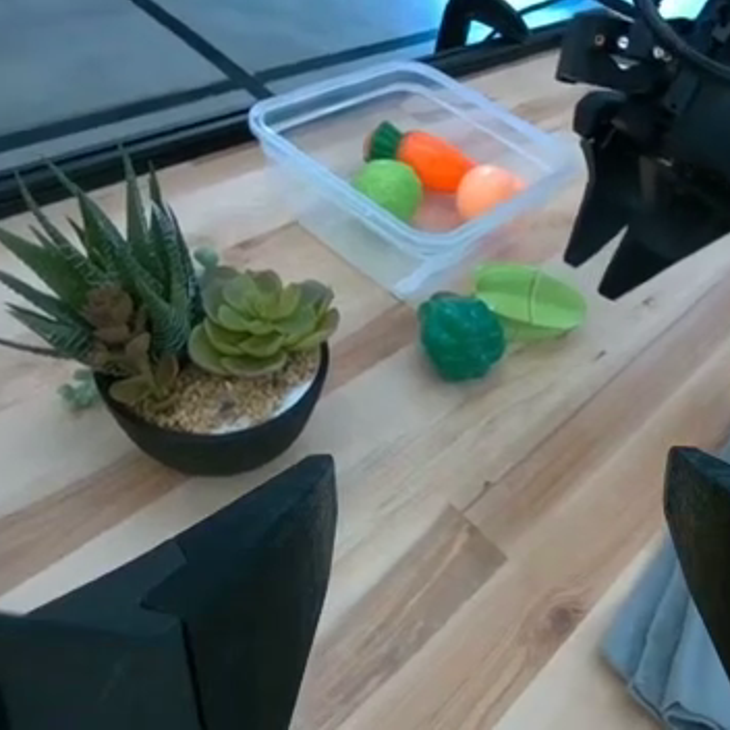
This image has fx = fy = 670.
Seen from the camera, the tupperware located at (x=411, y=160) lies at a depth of 19.4 inches.
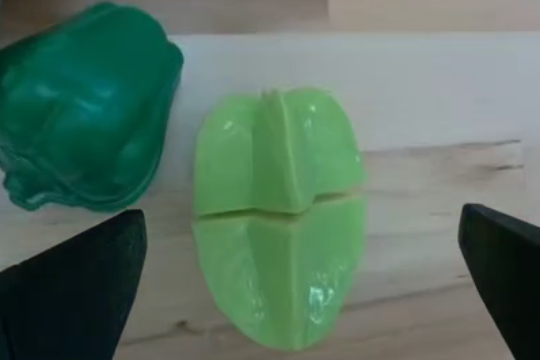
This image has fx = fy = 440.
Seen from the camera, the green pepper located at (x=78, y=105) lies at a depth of 4.0 inches.
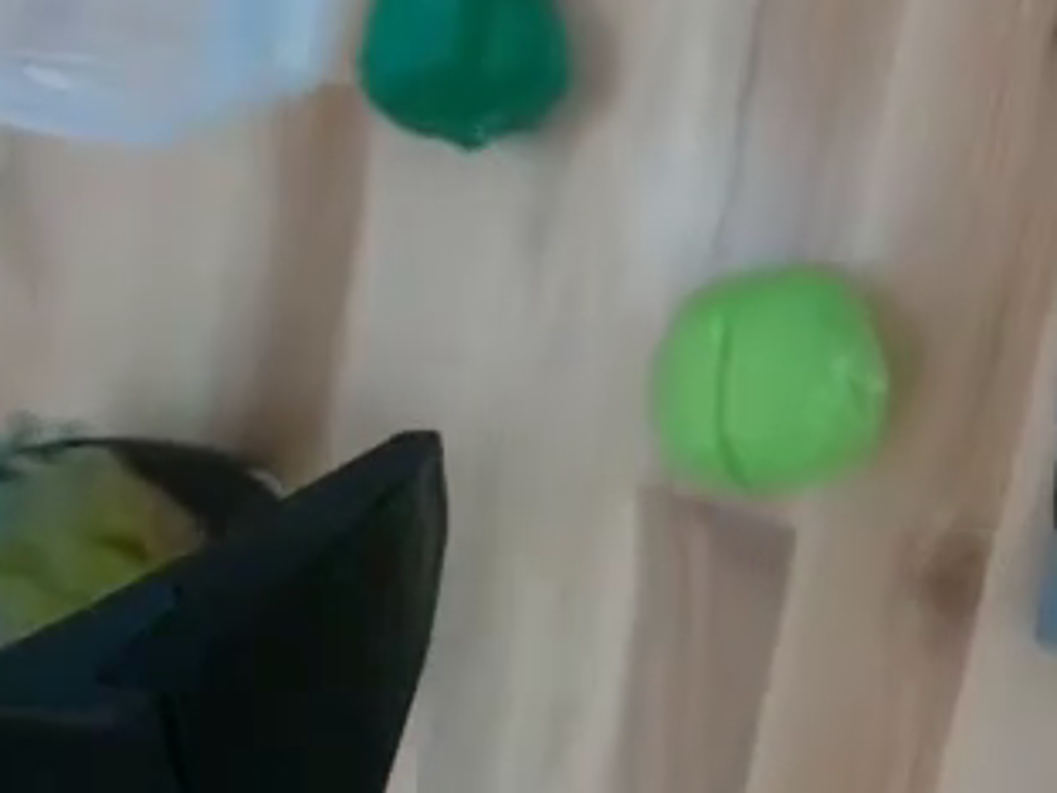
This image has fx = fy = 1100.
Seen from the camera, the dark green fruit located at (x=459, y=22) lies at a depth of 9.3 inches.
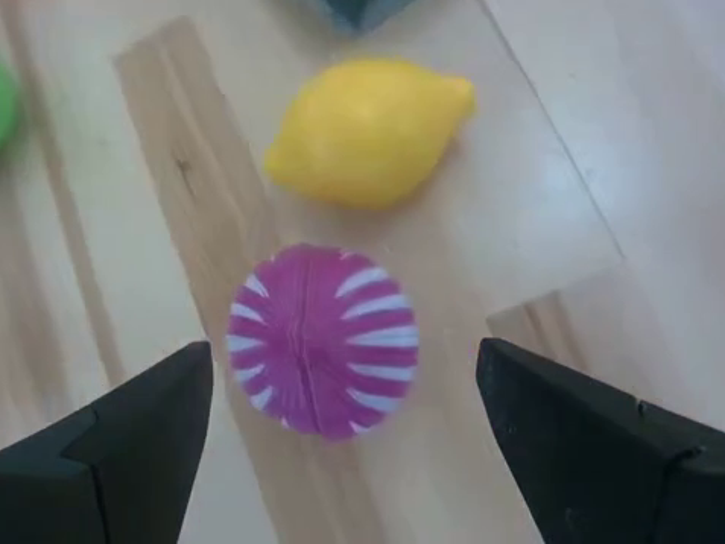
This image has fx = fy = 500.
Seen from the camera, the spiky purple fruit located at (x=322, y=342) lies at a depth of 4.9 inches.
